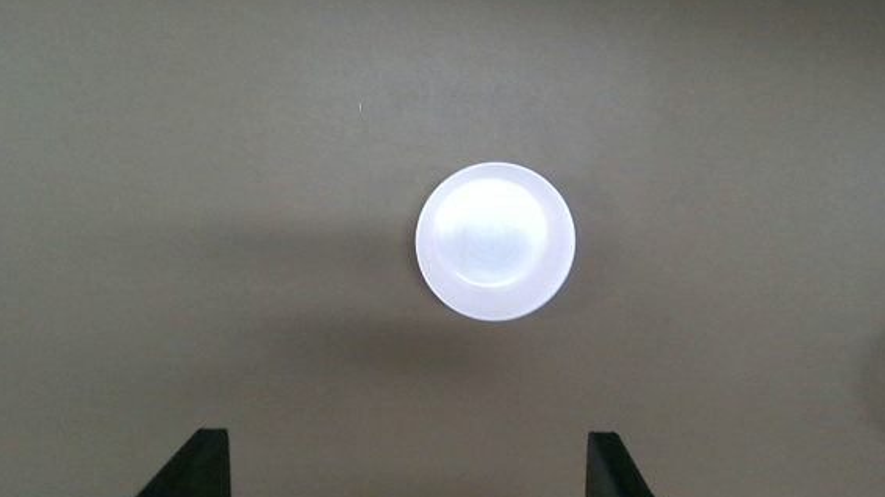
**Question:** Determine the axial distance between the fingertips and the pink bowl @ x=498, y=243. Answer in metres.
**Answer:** ~0.333m

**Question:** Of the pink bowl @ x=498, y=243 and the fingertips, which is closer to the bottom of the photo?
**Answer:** the fingertips

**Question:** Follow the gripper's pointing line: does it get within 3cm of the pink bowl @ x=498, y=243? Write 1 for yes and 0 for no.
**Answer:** 0

